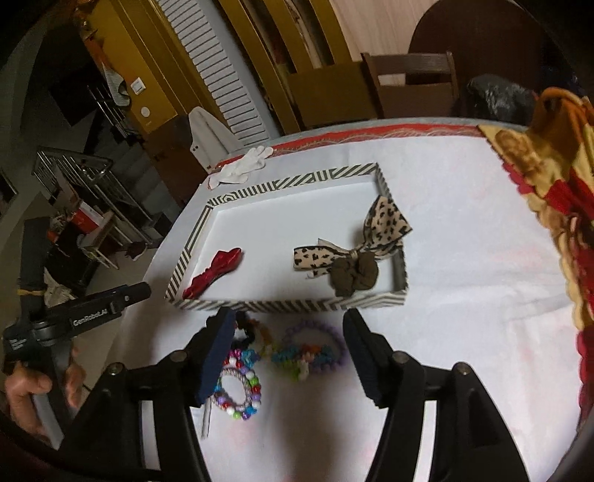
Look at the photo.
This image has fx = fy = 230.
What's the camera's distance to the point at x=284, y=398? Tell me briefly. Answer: Around 204 mm.
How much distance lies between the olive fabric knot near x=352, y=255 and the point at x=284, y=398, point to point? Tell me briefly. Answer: Straight line: 172 mm.
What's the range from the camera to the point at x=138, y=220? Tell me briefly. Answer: The camera is 2076 mm from the point at x=138, y=220.
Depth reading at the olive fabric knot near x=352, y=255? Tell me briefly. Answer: Somewhere near 243 mm.
